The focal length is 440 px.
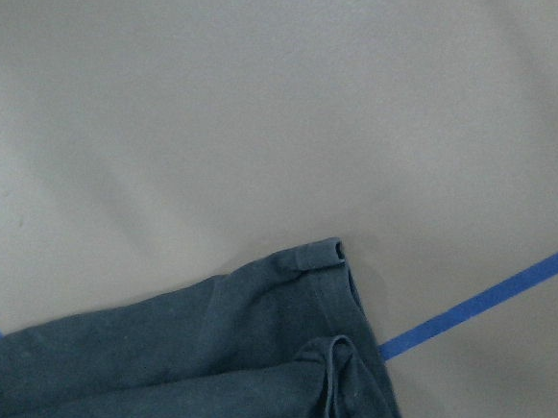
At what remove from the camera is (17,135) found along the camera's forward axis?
27.1 centimetres

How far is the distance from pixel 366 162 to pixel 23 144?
20.8cm

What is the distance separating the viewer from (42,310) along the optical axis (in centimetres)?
29.2

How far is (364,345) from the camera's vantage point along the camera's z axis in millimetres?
244

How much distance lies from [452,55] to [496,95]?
1.12 inches

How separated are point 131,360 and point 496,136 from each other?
24.1 centimetres

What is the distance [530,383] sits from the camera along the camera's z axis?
239mm

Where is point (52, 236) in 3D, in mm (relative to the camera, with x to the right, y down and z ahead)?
(-144, 18, 280)

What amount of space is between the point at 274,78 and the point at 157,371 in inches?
7.31

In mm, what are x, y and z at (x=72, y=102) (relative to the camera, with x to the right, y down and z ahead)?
(-122, -63, 260)

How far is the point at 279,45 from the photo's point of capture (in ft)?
0.756

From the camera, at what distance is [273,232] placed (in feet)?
0.817

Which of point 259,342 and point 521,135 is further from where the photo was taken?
point 259,342

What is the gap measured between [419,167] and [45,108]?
219 mm

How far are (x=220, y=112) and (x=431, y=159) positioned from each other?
0.375ft

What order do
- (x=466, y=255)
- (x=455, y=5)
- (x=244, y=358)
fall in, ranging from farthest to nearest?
(x=244, y=358) → (x=466, y=255) → (x=455, y=5)

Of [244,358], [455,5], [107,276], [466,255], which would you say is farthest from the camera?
[107,276]

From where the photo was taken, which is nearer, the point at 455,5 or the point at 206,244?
the point at 455,5

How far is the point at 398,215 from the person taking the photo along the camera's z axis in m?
0.236

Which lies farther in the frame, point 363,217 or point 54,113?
point 54,113

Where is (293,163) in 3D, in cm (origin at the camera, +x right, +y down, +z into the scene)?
(0.8, -2.4, 24.0)

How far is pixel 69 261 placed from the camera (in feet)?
0.919

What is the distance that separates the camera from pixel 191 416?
0.860 feet
